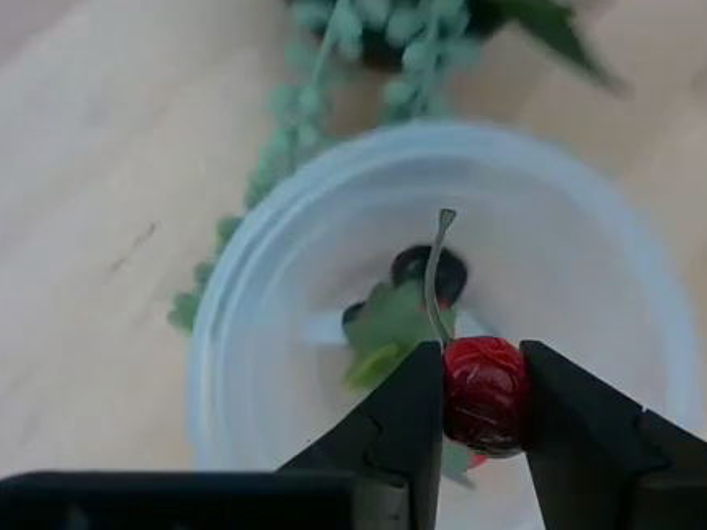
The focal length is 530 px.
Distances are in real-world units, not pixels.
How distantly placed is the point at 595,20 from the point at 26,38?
218 mm

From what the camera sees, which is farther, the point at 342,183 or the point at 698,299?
the point at 698,299

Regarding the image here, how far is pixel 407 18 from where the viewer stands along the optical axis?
14.7 cm

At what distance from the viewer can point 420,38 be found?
14.9 cm

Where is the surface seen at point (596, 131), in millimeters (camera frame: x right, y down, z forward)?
(101, -56, 209)

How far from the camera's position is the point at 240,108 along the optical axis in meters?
0.20

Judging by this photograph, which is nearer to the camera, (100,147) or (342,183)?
(342,183)

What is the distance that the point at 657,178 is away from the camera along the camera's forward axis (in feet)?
0.68

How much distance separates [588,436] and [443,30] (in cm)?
12.4

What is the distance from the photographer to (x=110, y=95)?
0.20 m

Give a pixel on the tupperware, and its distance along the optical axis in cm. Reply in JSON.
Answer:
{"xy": [245, 299], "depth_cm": 12.3}

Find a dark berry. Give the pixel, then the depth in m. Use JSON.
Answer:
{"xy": [453, 276], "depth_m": 0.187}

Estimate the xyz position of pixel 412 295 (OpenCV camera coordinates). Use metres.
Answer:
(0.021, 0.011, 0.182)

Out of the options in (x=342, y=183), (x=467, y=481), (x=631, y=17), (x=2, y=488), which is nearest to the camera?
(x=2, y=488)

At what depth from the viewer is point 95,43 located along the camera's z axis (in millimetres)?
202

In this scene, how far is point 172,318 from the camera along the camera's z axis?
194mm

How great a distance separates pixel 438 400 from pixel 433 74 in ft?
0.38

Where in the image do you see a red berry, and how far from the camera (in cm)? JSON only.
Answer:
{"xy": [484, 392], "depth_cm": 9.0}

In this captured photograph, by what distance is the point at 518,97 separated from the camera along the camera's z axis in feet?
0.69

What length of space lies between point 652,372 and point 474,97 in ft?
0.42
